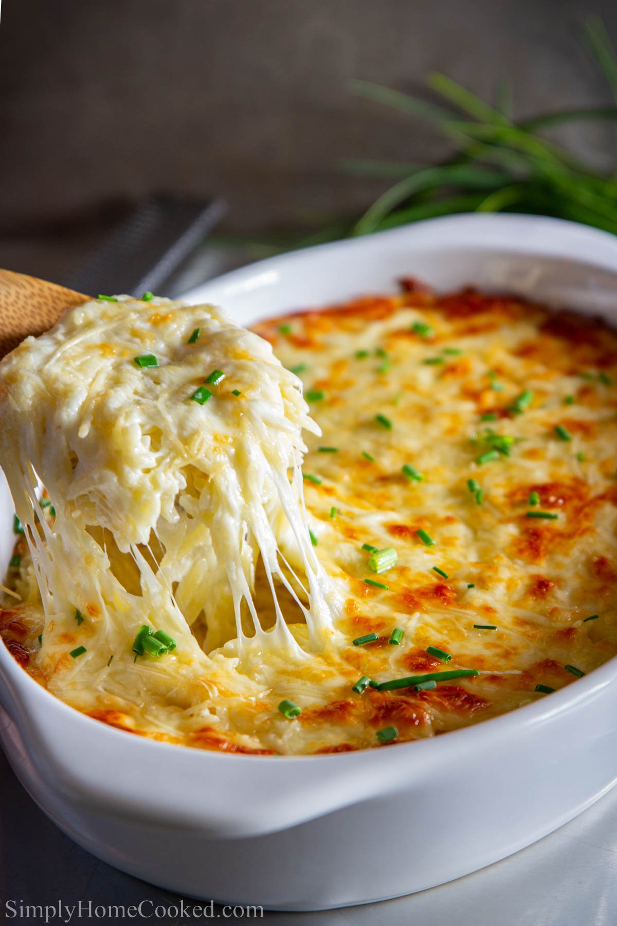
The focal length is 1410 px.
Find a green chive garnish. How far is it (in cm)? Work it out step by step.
Location: (427, 678)
Opposite edges: (379, 686), (477, 671)
Size in pixels = sqrt((477 - 379)^2 + (686 - 671)^2) = 99 px
Physical size: about 3.6 cm
Distance from the camera = focal length * physical size / size in pixels = 1410 * 3.6 / 99 = 51.3 cm
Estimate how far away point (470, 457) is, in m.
0.652
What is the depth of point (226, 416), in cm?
52.4
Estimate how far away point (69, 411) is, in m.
0.517
